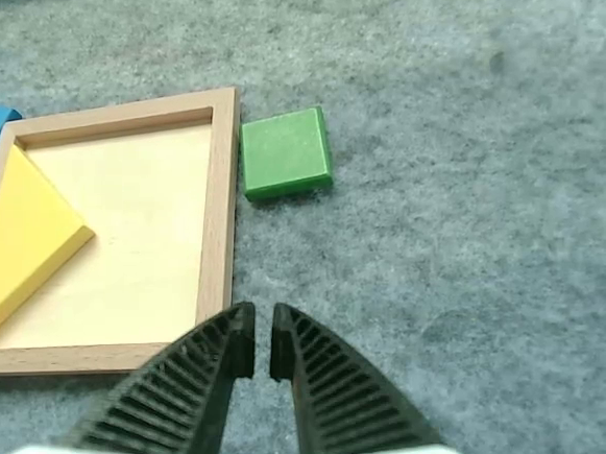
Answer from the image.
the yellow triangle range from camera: 0.197 meters
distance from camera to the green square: 0.187 meters
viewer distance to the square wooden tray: 0.209 meters
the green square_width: 0.034 meters
